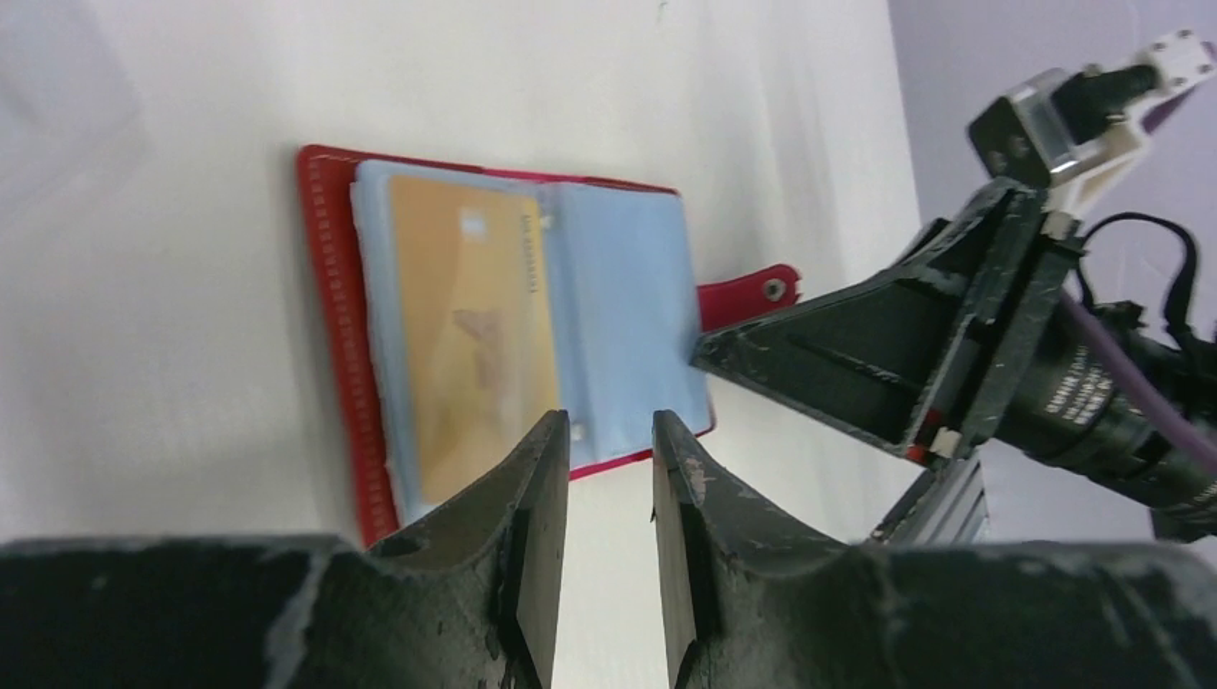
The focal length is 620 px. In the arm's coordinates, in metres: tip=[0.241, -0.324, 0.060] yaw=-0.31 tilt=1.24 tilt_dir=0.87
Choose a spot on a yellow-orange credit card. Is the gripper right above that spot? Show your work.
Yellow-orange credit card: pixel (467, 230)
Spot straight below the gripper: (479, 431)
Offset right in the image ≈ -0.016 m
Offset up in the image ≈ 0.055 m
Image right, in the arm's axes = (cos(yaw), sin(yaw)) = (cos(-0.31), sin(-0.31)) = (0.952, -0.305)
Image up, in the arm's axes = (-sin(yaw), cos(yaw)) = (0.305, 0.952)
Move = offset right × image right + offset up × image up = -0.016 × (0.952, -0.305) + 0.055 × (0.305, 0.952) = (0.002, 0.057) m
New position = tip + move = (0.241, -0.324) + (0.002, 0.057) = (0.243, -0.267) m
Length of the move = √(0.002² + 0.057²) = 0.057 m
Lined up (within 0.02 m)? 0.057 ≥ 0.02, so no
